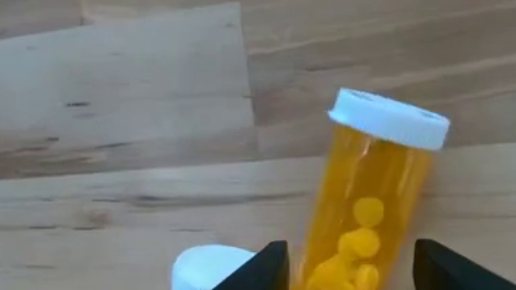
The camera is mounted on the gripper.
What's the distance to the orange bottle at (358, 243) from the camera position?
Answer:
4.1 inches
